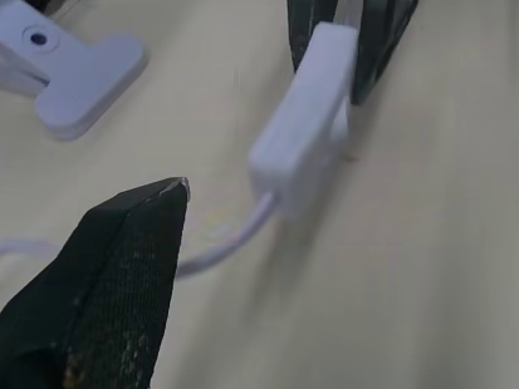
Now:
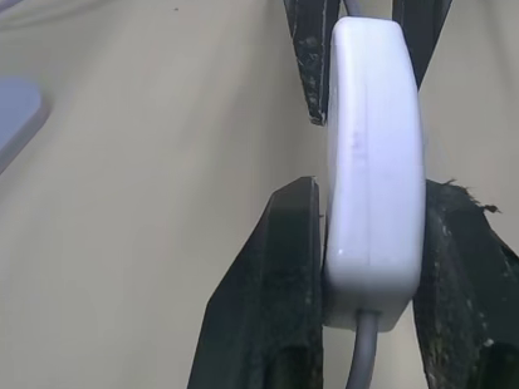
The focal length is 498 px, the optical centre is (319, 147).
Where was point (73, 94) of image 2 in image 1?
[165, 50]
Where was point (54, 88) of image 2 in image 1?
[151, 45]
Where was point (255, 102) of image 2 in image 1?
hidden
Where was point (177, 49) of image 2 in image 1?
[249, 19]
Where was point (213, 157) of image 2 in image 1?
[270, 104]
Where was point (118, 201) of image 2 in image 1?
[196, 132]
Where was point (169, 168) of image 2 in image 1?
[236, 110]
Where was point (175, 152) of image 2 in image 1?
[241, 99]
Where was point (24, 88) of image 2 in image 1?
[130, 43]
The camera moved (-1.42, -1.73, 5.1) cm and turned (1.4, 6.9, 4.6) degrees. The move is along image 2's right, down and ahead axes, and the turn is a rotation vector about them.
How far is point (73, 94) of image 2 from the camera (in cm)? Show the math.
In image 1: (165, 50)
Lens distortion: small
Corrected for the turn = (165, 50) rotated by (-1.4, -6.9, -4.6) degrees = (90, 74)
Parallax in y = 74 - 94 = -20 px
Pixels from centre = 74 - 147 = -73 px
Depth = (focal length * move down - pixels from centre * move ahead) / parallax = (498 * (-1.73) - (-73) * 5.1) / (-20) = (-861.54 - (-372.3)) / (-20) = -489.24 / (-20) = 24.5 cm
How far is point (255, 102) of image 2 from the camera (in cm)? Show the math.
In image 1: hidden, so can't triangulate
Estimated depth ~ 22.9 cm
